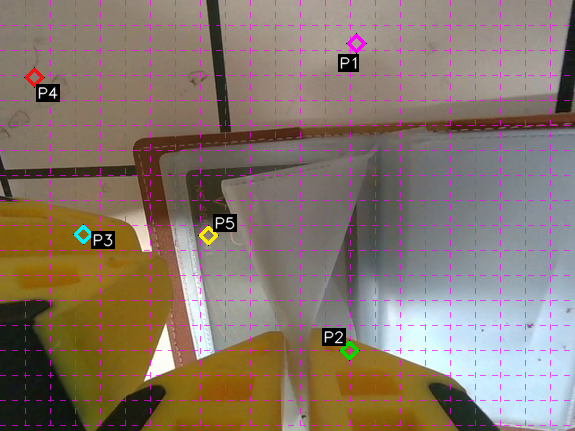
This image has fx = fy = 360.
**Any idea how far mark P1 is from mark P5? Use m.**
0.076

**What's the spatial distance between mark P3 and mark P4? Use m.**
0.074

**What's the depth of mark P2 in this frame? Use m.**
0.077

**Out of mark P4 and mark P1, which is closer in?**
mark P1

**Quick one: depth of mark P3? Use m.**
0.096

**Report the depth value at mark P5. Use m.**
0.120

